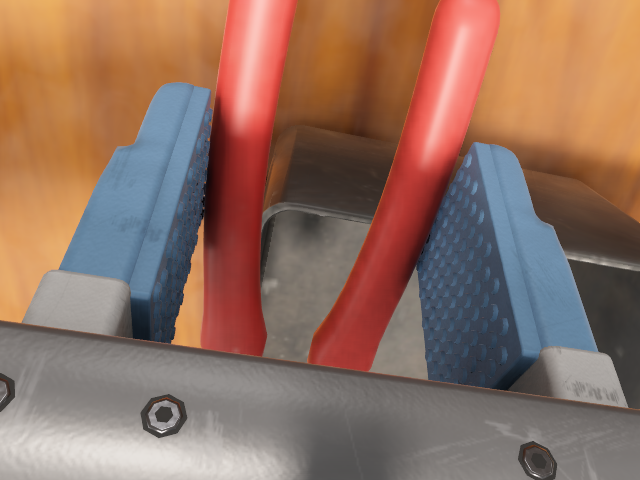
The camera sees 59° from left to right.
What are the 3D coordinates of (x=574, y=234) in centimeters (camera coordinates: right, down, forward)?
(11.3, -0.2, 25.2)

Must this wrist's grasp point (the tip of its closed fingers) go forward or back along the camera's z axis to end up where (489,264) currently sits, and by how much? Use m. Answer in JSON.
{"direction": "back", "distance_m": 0.028}

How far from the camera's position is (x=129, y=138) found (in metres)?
0.327

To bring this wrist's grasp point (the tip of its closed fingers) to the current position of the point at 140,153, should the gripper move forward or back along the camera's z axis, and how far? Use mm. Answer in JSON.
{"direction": "back", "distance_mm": 35}

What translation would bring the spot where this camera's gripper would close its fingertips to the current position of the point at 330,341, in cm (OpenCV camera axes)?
(0.1, 4.0, 1.7)

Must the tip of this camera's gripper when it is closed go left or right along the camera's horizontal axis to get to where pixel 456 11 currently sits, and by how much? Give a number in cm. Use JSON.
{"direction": "right", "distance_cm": 2.5}

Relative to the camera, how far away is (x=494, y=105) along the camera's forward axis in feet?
1.069

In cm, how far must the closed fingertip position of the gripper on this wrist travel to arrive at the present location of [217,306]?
4.1

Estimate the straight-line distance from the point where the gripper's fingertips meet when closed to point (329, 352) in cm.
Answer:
4.6

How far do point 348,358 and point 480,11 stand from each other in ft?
0.287

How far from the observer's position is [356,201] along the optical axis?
23.1cm

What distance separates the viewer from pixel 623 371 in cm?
29.7

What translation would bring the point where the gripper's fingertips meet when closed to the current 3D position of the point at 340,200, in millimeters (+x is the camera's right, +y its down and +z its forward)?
(7, -2, 97)

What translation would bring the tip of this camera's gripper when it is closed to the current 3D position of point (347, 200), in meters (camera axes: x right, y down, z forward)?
(0.010, -0.002, 0.099)

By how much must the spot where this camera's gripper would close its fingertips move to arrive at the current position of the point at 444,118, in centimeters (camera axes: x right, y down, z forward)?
(2.4, -1.2, -1.2)

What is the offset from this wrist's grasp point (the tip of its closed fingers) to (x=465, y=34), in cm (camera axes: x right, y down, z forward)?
(2.7, -2.7, -2.0)

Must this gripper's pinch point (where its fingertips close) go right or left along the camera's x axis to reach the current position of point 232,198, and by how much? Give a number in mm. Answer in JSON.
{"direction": "left", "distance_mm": 21}

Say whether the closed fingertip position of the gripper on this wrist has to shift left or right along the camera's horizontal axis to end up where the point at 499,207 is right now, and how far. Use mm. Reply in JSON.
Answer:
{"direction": "right", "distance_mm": 32}
